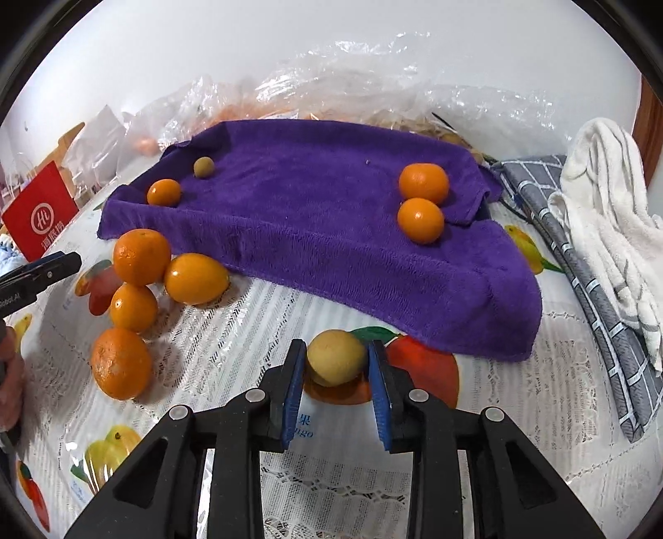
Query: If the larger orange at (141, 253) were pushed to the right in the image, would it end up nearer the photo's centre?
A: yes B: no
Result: A
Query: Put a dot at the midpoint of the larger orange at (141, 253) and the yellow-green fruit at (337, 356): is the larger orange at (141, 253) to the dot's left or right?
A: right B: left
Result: B
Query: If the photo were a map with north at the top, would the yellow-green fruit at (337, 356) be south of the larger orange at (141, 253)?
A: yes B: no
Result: A
